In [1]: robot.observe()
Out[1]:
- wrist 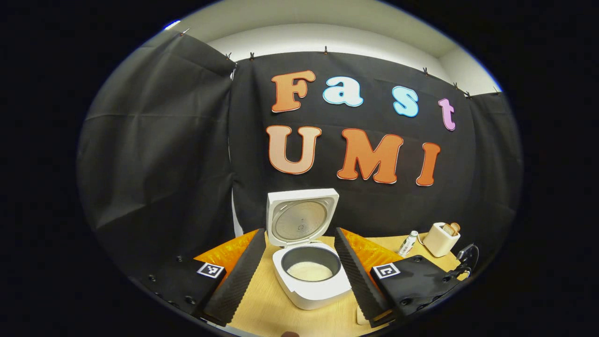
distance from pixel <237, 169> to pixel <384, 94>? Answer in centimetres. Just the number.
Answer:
111.2
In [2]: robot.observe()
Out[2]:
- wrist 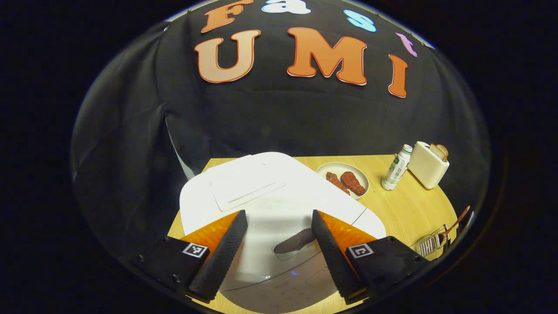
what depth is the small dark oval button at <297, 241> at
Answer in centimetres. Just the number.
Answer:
12.6
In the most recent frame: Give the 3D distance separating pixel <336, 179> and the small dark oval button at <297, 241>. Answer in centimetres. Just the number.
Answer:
38.5
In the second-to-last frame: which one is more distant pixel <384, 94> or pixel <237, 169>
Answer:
pixel <237, 169>
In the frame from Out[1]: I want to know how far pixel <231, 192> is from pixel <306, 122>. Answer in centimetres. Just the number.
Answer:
74.8
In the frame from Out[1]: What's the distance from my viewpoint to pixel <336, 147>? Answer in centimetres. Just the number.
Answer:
80.1
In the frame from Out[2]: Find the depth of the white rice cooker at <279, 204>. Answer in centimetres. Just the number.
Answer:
17.5
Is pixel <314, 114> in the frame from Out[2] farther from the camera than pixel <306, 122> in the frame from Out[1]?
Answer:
Nope.
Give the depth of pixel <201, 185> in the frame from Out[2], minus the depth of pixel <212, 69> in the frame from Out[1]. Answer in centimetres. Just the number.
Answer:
-43.3
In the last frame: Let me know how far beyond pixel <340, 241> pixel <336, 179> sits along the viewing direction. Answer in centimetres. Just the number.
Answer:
38.0
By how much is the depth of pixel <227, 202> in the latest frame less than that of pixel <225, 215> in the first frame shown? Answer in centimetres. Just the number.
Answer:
74.4
